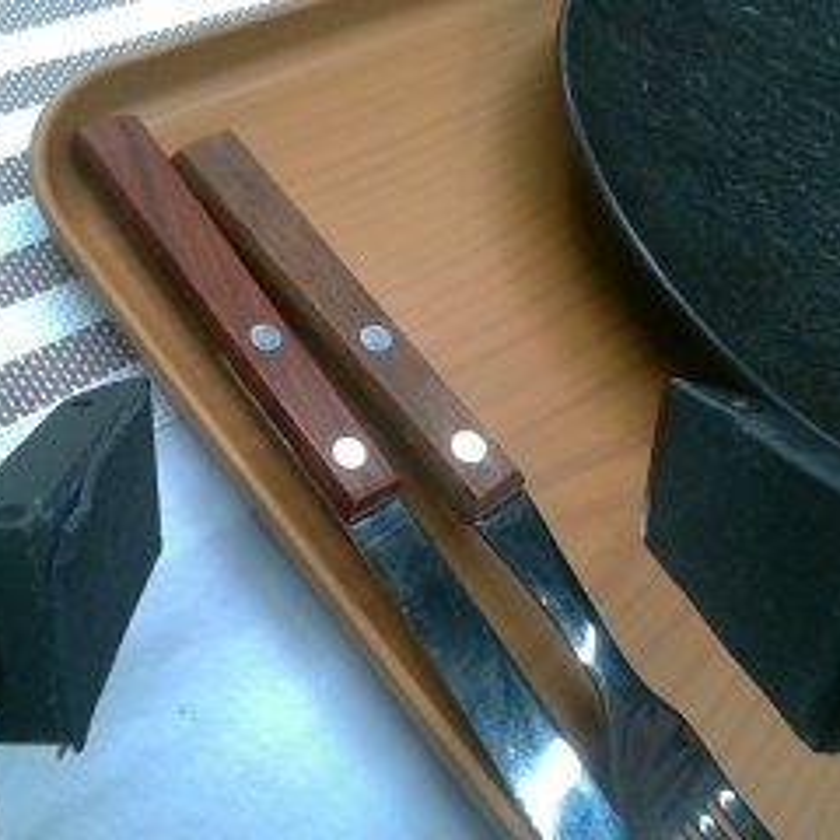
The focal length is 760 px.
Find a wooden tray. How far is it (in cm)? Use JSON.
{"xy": [390, 99], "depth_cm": 19.5}
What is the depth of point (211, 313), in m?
0.145
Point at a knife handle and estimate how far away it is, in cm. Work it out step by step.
Position in the image: (173, 232)
Endpoints: (207, 331), (261, 292)
Span in the image = √((261 − 207)² + (331 − 292)²) = 67 px
Real span ≈ 1.3 cm
Distance = focal length × real span ÷ span in the image = 760 × 1.3 ÷ 67 = 14.7 cm
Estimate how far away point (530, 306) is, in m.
0.176
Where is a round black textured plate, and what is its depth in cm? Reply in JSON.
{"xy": [824, 138], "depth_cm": 21.9}
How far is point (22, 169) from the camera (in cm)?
16.4
